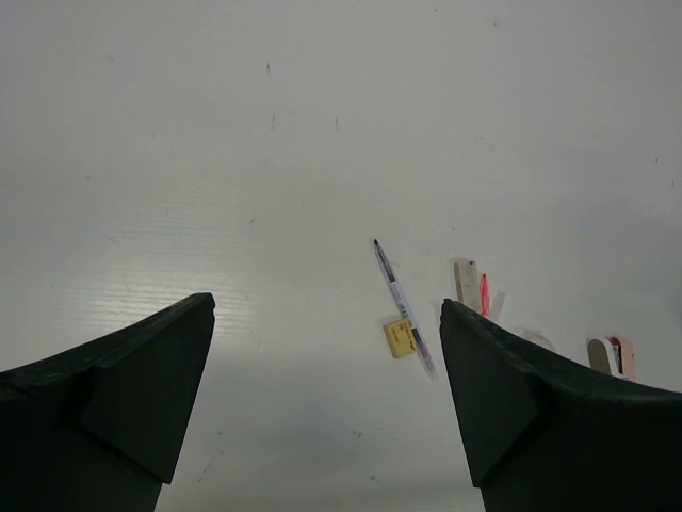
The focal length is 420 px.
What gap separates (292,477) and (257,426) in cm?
5.2

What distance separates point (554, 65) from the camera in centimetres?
52.3

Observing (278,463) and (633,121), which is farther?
(633,121)

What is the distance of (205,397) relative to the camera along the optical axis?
1.115 feet

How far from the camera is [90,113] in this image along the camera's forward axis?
35.7 centimetres

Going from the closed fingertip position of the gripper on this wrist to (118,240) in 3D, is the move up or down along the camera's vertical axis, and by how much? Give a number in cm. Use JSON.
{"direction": "up", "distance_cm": 3.3}

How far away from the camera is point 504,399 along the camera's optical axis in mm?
90

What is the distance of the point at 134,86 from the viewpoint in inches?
14.63

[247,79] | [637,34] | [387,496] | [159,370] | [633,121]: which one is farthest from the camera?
[637,34]

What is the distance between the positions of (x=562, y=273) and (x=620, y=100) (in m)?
0.27

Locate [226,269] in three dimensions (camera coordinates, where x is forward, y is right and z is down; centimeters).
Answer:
(36.4, -10.0, 0.8)

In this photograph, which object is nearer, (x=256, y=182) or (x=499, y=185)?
(x=256, y=182)

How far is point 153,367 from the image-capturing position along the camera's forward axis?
0.342ft

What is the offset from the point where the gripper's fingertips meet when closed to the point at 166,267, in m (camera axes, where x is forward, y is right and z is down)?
(0.201, -0.140, -0.010)

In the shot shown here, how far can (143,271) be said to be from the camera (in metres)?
0.34

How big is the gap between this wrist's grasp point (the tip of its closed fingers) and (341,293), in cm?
24.0

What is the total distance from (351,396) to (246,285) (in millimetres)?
135

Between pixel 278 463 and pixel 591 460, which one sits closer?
pixel 591 460

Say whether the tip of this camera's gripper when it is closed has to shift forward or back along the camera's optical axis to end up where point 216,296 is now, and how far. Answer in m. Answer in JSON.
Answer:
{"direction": "forward", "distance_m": 0.208}

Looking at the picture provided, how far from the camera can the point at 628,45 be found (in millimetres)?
571

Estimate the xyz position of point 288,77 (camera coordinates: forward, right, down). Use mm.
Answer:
(416, -53, -182)

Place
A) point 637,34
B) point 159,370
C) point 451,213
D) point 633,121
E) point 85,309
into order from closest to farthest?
point 159,370, point 85,309, point 451,213, point 633,121, point 637,34

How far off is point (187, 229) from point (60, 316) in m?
0.12

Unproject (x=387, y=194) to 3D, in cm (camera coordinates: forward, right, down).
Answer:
(42.2, 4.7, -6.5)

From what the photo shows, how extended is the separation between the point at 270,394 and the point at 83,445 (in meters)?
0.29

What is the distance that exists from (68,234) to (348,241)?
23.7 cm

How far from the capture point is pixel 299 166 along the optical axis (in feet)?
1.32
